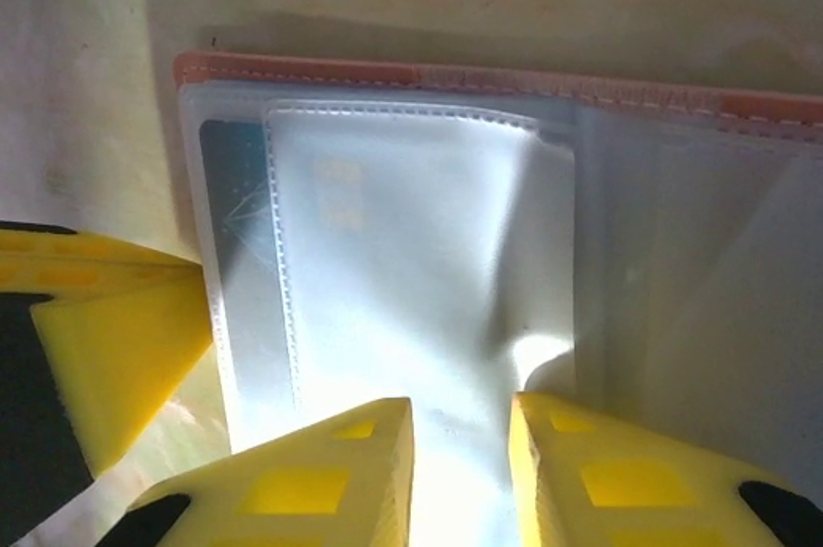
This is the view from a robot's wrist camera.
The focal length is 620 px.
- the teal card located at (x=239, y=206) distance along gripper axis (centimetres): 3.2
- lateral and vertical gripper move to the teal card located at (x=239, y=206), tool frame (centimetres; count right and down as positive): [-4.1, -2.1]
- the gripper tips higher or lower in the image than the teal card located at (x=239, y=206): lower
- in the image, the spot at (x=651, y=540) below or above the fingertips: below
